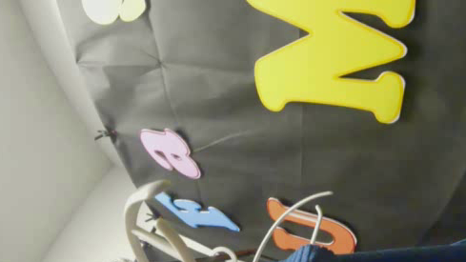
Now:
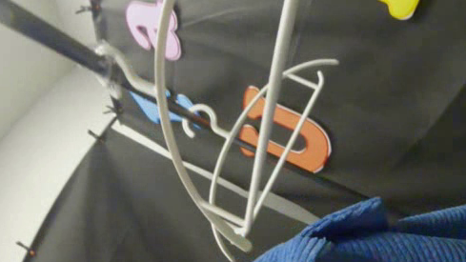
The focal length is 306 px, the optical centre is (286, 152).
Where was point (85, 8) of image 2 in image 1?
[102, 133]
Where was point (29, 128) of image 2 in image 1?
[76, 228]
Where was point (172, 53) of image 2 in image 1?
[193, 173]
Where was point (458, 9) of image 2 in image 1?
[443, 99]
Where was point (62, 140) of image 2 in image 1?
[110, 243]
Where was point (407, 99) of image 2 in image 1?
[415, 192]
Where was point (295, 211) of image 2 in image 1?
out of view
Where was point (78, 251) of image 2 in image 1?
out of view
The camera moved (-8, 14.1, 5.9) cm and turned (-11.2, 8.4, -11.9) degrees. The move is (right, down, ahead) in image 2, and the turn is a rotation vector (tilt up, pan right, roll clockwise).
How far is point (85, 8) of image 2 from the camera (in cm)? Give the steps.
In image 1: (102, 133)
Lens distortion: too large to triangulate
Estimated depth ≈ 78.2 cm
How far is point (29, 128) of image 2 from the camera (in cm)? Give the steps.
In image 1: (76, 228)
Lens distortion: too large to triangulate
Estimated depth ≈ 158.8 cm
